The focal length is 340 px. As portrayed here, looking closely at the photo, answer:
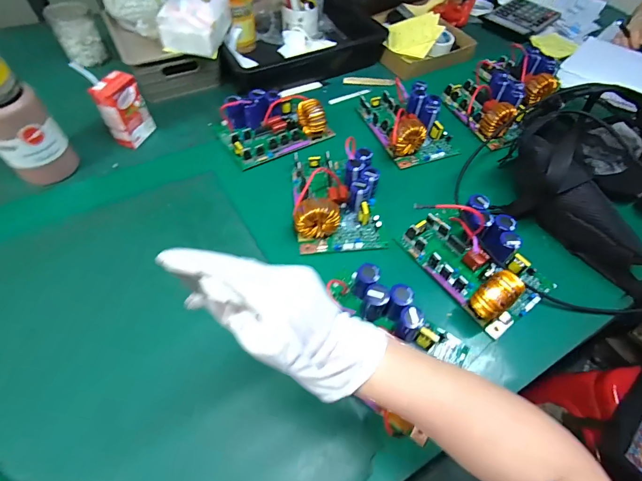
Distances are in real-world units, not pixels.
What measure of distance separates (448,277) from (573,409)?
19.25 inches

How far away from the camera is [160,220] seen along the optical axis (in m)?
0.525

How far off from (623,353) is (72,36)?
1611 mm

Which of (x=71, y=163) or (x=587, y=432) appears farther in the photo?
(x=587, y=432)

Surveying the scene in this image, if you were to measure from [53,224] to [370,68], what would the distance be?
71.2 cm

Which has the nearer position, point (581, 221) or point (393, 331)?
point (393, 331)

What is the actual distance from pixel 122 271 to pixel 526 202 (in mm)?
616

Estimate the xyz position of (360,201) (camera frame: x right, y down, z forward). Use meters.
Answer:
(0.061, -0.059, 0.528)

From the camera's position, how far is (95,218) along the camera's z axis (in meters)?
0.513

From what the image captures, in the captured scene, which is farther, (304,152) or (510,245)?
(304,152)

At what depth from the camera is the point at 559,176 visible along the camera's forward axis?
0.488 meters

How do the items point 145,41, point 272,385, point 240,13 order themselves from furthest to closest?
point 240,13
point 145,41
point 272,385

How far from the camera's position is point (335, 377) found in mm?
251

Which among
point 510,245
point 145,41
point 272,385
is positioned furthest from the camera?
point 145,41

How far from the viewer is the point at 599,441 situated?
643 millimetres

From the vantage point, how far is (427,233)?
0.535 m

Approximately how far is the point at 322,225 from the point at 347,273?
3.10 inches

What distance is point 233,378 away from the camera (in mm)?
427

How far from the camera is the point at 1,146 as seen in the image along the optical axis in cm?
49.4

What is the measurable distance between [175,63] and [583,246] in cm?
77.4

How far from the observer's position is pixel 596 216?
0.498 metres

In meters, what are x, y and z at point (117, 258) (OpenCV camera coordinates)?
(-0.295, 0.026, 0.498)

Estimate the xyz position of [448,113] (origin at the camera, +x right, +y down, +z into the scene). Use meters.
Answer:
(0.269, -0.267, 0.723)
